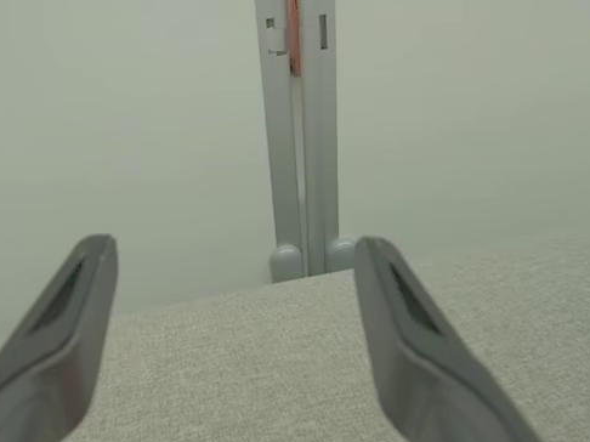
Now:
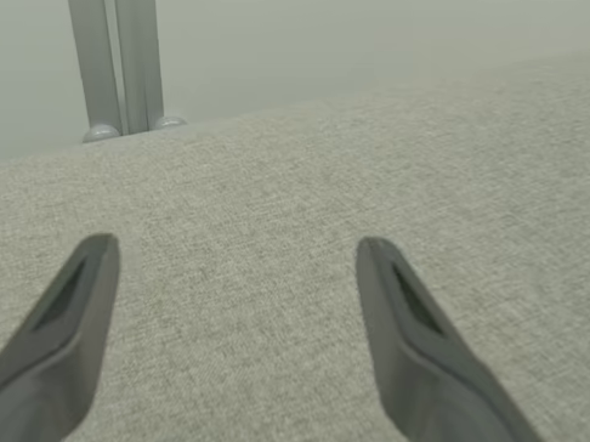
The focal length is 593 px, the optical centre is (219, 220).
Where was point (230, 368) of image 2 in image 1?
out of view
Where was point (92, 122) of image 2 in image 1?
[279, 242]
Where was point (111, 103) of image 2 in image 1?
[295, 227]
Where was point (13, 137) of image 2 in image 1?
[214, 254]
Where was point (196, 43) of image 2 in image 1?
[368, 177]
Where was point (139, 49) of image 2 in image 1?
[320, 183]
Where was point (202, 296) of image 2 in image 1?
hidden
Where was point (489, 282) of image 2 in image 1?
out of view
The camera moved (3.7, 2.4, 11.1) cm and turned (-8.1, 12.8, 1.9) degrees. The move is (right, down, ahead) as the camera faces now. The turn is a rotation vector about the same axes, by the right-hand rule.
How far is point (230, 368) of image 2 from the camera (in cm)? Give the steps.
In image 1: out of view, so can't triangulate
Estimated depth ~ 15.1 cm
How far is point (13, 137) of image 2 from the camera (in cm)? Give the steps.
In image 1: (214, 254)
Lens distortion: small
With the camera's turn undone = (214, 254) rotated by (8.1, -12.8, -1.9) degrees = (78, 172)
Parallax in x = 78 - 13 = 65 px
Pixels from centre = 78 - 219 = -141 px
Depth = (focal length * move right - pixels from centre * move ahead) / parallax = (593 * 3.7 - (-141) * 11.1) / 65 = (2194.1 - (-1565.1)) / 65 = 3759.2 / 65 = 57.8 cm
